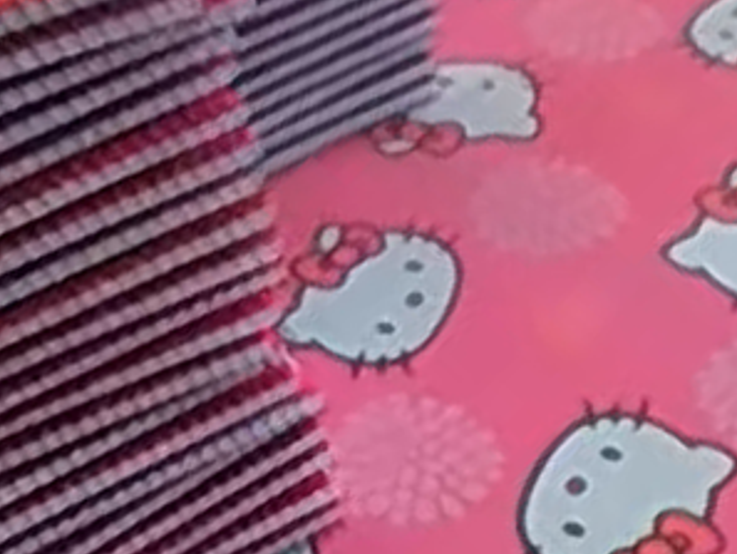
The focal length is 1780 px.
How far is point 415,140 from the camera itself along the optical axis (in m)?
0.81

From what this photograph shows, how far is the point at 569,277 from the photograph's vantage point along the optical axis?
729 mm

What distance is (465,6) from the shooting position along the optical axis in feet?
2.87

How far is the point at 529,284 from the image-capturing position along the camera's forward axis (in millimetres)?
731

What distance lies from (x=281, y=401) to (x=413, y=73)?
269mm

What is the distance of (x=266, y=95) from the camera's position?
0.78 meters

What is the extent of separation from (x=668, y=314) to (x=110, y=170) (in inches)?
10.76

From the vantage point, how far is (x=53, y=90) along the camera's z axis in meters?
0.50

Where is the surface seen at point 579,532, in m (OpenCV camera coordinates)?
(0.075, 0.091, 0.627)

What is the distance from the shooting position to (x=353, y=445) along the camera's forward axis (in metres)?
0.67

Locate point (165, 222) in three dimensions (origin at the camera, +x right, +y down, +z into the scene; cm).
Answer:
(-6.0, -1.6, 53.3)

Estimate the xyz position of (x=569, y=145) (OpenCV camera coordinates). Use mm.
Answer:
(90, -59, 801)

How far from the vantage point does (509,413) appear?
2.209 ft

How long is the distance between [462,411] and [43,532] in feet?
0.59

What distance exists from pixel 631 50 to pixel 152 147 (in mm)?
387

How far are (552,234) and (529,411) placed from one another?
106 millimetres

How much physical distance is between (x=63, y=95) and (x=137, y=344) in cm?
8.7

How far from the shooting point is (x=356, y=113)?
0.81 metres
